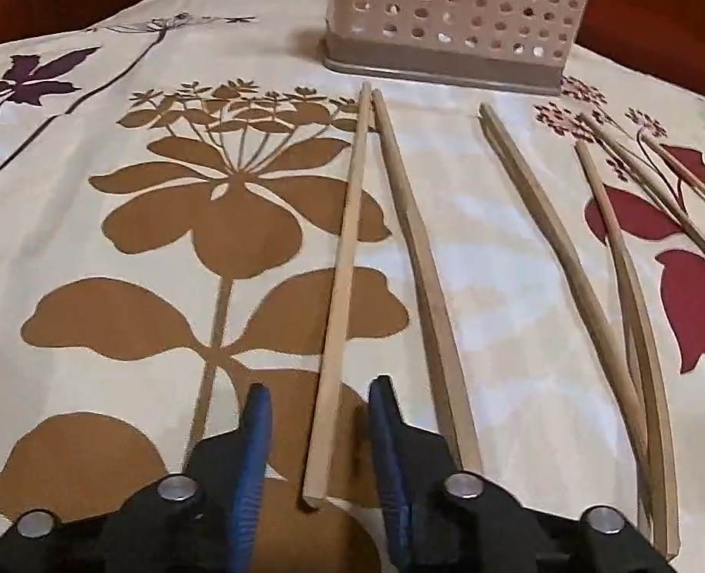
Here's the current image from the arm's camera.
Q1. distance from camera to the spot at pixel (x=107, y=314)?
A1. 141 mm or so.

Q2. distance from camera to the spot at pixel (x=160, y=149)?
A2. 207 mm or so.

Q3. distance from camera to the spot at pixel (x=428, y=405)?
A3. 137 mm or so.

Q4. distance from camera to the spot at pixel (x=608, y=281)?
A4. 183 mm or so.

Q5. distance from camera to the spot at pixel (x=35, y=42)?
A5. 316 mm or so.

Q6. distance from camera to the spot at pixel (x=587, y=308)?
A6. 169 mm or so.

